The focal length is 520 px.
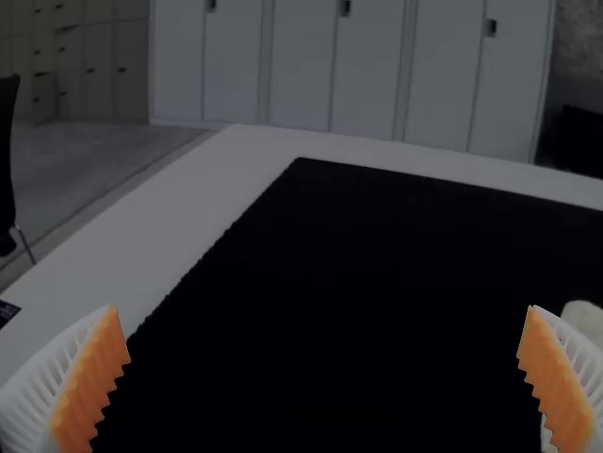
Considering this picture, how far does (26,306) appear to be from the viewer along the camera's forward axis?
45.9 centimetres

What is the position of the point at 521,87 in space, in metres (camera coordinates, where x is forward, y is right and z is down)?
(3.125, 1.287, -0.991)

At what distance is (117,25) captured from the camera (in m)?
3.439

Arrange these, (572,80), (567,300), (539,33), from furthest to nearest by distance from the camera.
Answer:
1. (572,80)
2. (539,33)
3. (567,300)

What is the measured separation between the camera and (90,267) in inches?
21.41

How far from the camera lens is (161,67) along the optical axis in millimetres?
3571

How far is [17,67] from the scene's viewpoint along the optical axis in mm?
3700

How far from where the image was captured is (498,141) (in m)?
3.322

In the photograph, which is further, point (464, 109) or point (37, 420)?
point (464, 109)

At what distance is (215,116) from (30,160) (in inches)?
57.07

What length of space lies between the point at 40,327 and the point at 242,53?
3.311m

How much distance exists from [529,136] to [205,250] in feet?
10.302

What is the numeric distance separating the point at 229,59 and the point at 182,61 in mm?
386

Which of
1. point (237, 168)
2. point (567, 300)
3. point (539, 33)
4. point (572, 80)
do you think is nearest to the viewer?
point (567, 300)

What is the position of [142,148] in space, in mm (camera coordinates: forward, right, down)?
(3315, -1273, -597)

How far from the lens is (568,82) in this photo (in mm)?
3390

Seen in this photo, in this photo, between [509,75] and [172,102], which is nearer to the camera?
[509,75]

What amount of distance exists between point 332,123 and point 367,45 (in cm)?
60.9

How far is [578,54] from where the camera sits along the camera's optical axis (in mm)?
3276

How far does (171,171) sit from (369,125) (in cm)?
276.6

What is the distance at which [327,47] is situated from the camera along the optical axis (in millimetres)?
3295

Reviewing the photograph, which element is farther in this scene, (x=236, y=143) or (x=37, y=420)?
(x=236, y=143)

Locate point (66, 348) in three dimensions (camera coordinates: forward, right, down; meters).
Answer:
(0.099, -0.058, 0.025)
